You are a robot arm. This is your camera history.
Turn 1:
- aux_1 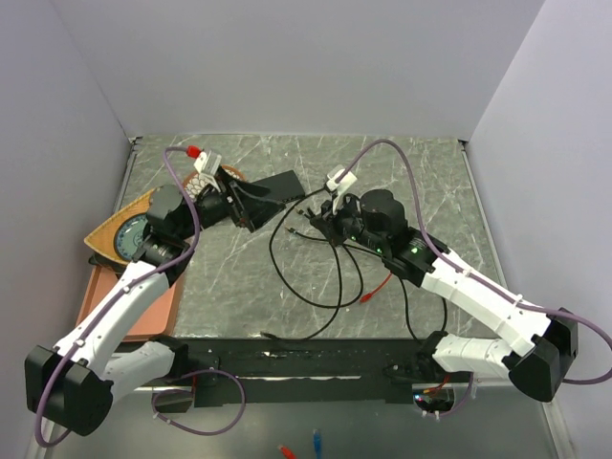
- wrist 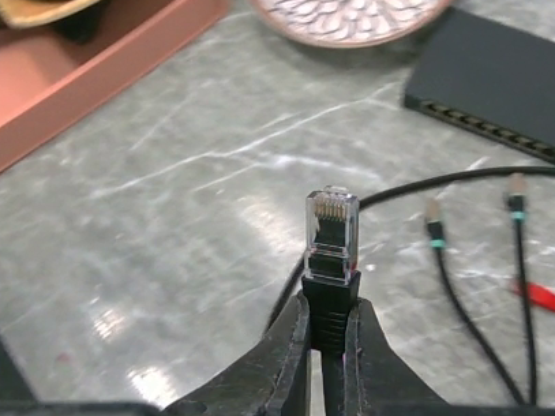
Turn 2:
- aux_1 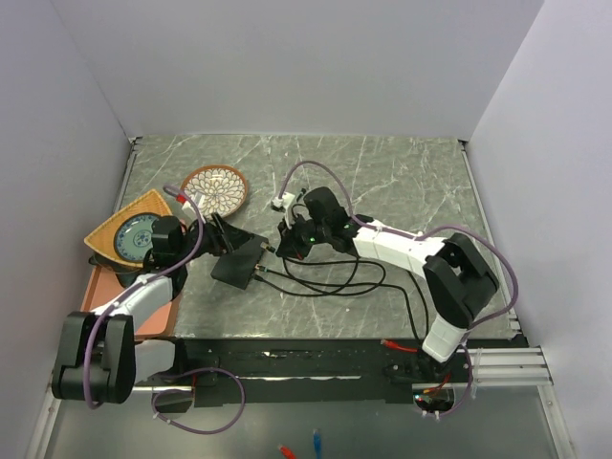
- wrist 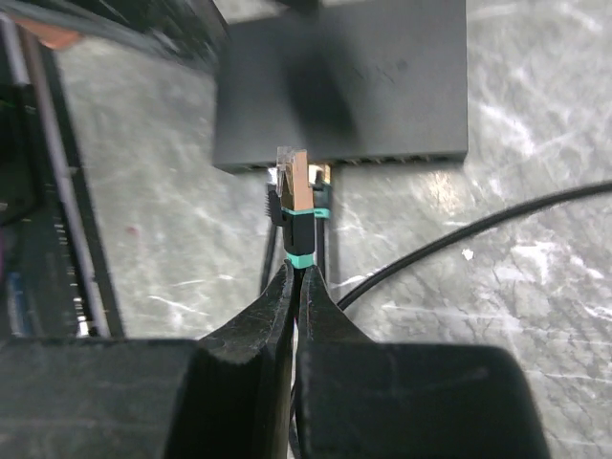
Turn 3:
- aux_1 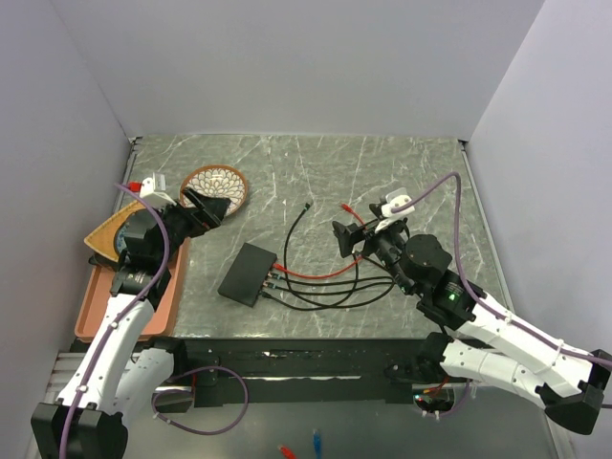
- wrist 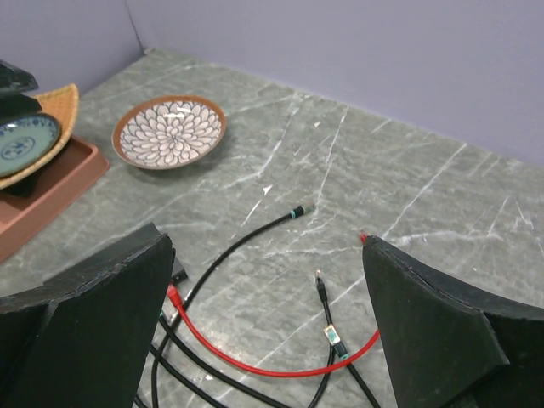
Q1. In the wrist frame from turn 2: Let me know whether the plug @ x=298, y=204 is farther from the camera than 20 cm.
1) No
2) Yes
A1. 1

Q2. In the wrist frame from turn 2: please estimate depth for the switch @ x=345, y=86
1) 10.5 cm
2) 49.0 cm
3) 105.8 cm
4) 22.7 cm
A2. 4

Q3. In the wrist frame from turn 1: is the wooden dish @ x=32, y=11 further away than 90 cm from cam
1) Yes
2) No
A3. 2

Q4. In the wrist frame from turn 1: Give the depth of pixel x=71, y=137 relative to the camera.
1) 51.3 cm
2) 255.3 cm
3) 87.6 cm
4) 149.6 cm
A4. 1

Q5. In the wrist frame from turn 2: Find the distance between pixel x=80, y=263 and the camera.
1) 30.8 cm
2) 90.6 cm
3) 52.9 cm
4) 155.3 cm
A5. 1

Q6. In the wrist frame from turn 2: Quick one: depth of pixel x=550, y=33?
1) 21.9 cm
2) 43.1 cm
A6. 1

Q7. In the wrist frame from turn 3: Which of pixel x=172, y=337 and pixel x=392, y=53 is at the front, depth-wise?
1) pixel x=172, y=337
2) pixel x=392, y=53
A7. 1

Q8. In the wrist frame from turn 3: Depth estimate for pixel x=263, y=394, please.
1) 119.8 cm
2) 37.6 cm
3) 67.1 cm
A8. 2

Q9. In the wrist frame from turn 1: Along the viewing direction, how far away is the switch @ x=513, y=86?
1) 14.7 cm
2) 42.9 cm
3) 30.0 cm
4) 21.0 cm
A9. 2

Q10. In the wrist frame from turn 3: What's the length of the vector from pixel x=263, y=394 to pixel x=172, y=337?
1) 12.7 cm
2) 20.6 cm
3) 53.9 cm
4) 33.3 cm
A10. 1

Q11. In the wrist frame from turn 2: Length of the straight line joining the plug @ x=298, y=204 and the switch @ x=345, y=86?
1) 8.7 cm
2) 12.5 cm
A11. 2

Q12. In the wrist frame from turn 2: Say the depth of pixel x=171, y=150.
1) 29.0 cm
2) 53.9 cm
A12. 1

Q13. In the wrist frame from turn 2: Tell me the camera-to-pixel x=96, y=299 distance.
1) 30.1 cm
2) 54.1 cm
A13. 1

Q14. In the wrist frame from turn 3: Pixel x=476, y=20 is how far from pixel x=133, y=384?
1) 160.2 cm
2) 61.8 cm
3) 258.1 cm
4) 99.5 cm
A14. 2

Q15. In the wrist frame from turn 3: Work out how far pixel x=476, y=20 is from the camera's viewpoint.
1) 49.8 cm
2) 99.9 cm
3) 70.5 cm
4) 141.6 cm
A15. 1

